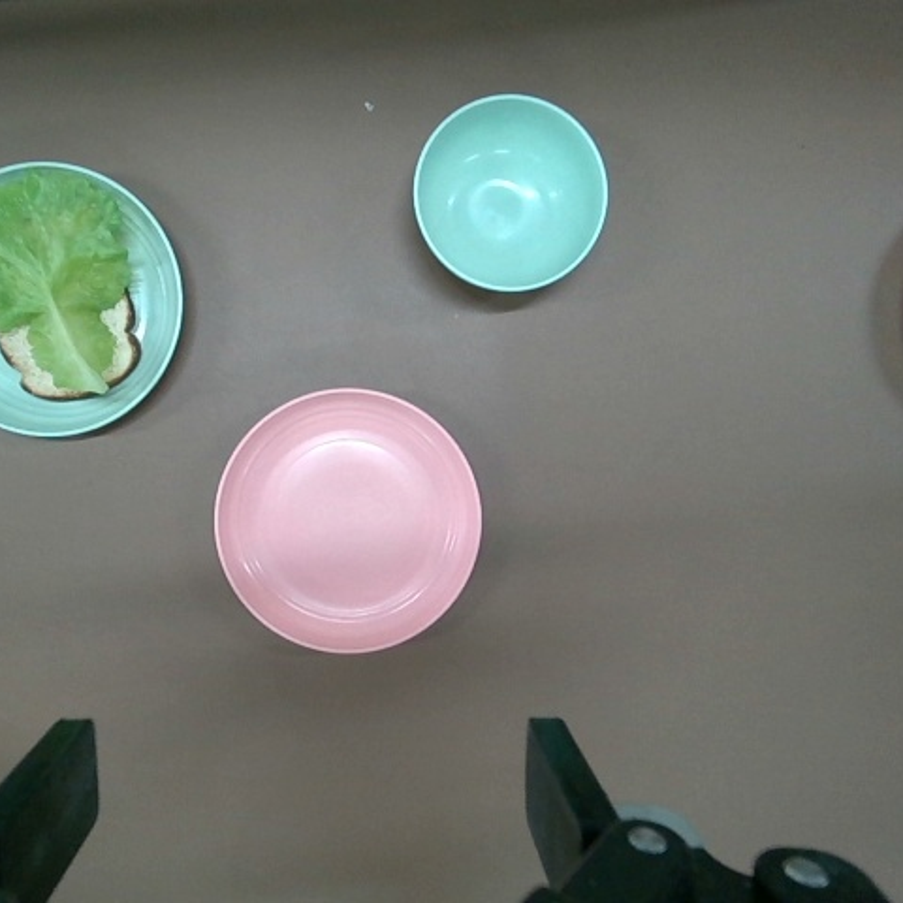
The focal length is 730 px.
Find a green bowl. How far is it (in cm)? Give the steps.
Location: (510, 187)
Endpoints: (510, 95), (510, 290)
Size in the image = 290 − 95 = 195 px
True size ≈ 13.5 cm
Depth = focal length × true size ÷ size in the image = 730 × 13.5 ÷ 195 = 50.5 cm
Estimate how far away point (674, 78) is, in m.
0.55
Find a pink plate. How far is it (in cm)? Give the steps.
Location: (347, 499)
Endpoints: (215, 521), (480, 521)
Size in the image = 480 − 215 = 265 px
True size ≈ 19.9 cm
Depth = focal length × true size ÷ size in the image = 730 × 19.9 ÷ 265 = 54.8 cm
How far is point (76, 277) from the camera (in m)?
0.53
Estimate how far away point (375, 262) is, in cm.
55.7
